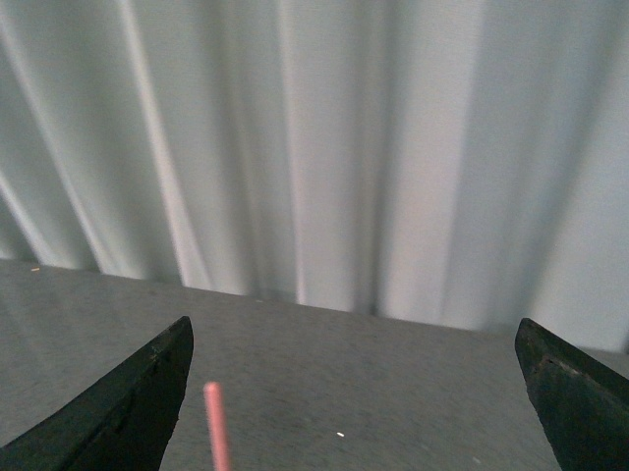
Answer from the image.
In the real scene, the spot at pixel (227, 329) and the spot at pixel (165, 54) are separated by 35 cm, point to point.
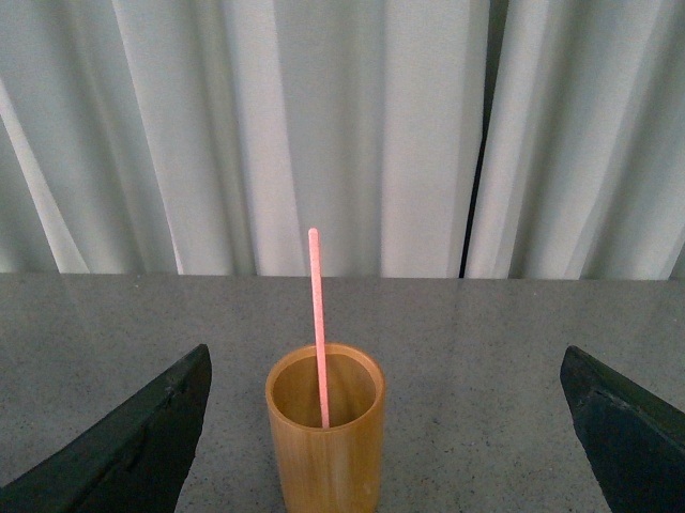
In the real scene, the spot at pixel (404, 216) and the spot at pixel (167, 160) are separated by 32 cm, point to point.
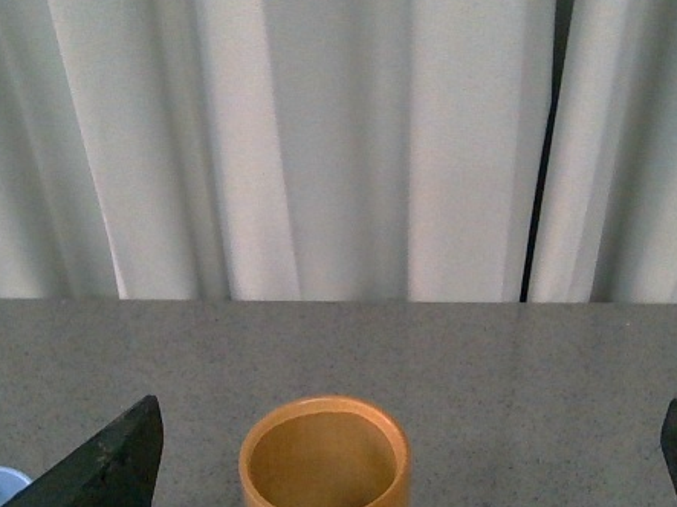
In the real scene, the spot at pixel (60, 46) and the spot at pixel (424, 324) are separated by 41 cm, point to point.
